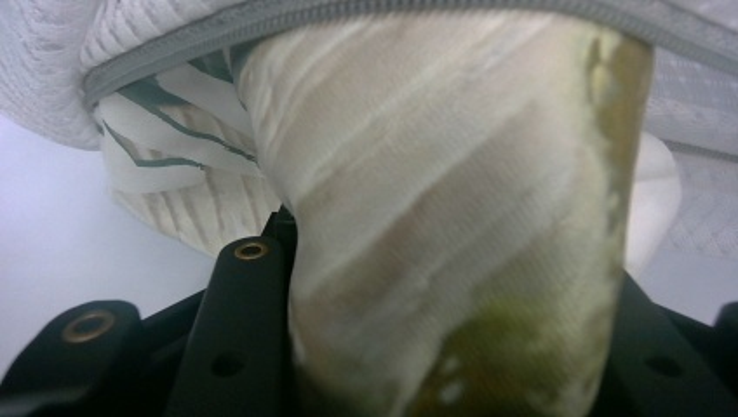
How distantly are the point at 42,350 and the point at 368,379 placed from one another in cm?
5.0

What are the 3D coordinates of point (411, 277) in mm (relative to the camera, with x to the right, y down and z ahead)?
(7, 11, 61)

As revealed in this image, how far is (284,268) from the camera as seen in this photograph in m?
0.081

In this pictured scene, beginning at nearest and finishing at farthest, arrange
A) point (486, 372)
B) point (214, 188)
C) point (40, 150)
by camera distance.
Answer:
1. point (486, 372)
2. point (214, 188)
3. point (40, 150)

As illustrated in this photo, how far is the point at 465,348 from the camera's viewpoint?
0.057 metres

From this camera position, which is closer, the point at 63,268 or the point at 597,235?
the point at 597,235

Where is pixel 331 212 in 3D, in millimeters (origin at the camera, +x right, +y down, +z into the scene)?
(-7, 1, 69)

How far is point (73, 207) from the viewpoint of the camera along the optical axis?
183mm

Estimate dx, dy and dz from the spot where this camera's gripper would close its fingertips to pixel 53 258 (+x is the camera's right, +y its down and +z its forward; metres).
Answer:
(-0.157, 0.028, 0.072)

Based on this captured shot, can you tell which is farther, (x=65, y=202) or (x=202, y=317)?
(x=65, y=202)

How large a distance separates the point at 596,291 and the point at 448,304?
22 millimetres

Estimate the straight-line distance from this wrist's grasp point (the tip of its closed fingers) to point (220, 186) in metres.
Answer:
0.090

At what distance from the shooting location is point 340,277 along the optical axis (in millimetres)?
65

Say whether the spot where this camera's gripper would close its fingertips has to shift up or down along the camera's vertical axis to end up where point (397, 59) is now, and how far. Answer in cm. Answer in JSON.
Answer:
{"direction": "up", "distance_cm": 2.1}

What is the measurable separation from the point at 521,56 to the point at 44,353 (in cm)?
8.7

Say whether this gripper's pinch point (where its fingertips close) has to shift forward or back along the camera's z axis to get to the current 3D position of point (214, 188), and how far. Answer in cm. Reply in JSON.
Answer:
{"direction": "forward", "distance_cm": 5.6}

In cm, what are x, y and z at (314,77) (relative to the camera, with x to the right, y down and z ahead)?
(-1.1, -2.5, 7.2)

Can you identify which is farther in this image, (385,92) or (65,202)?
(65,202)

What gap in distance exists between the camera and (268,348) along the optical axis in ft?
0.190

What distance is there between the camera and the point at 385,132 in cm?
6.5

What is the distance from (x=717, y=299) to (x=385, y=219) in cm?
23.8

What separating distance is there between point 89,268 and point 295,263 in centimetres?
15.9

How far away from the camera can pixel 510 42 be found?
0.202 feet

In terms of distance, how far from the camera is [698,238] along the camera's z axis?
205mm

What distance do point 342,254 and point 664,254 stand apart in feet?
0.708

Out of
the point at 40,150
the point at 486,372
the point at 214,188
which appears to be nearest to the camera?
the point at 486,372

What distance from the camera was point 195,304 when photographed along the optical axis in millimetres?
77
